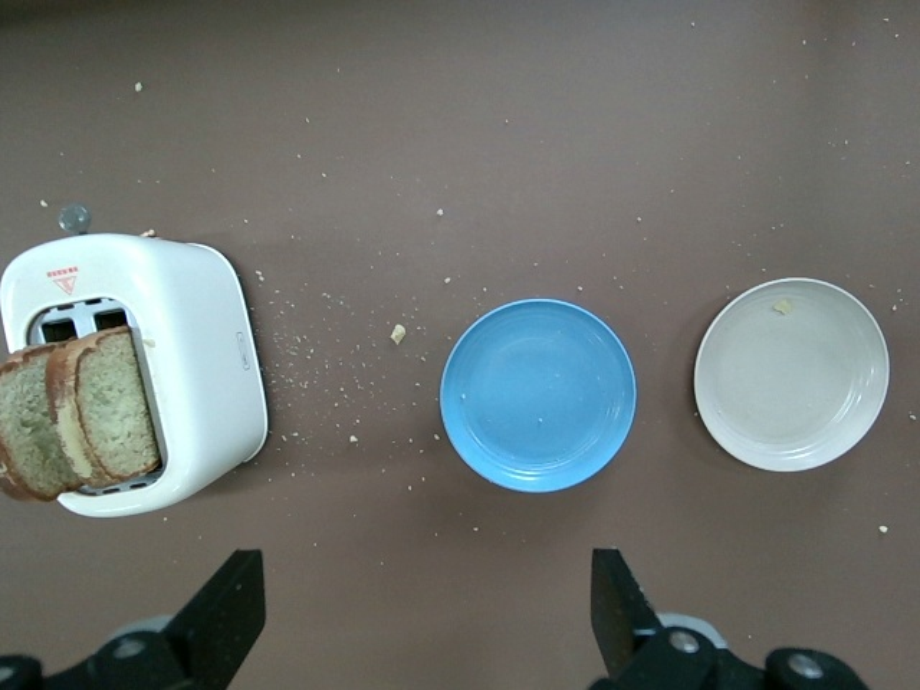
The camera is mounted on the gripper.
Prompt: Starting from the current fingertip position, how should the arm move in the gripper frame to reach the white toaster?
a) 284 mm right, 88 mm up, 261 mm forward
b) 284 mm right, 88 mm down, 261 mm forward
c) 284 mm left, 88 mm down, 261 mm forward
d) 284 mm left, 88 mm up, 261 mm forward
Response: d) 284 mm left, 88 mm up, 261 mm forward

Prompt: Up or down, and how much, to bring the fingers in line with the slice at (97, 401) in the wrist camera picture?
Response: 9 mm up

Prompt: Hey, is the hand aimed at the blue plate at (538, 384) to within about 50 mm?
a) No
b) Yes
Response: a) No

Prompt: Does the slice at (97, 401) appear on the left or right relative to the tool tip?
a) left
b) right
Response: a) left

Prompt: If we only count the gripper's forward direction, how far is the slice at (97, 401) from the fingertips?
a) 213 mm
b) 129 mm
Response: a) 213 mm

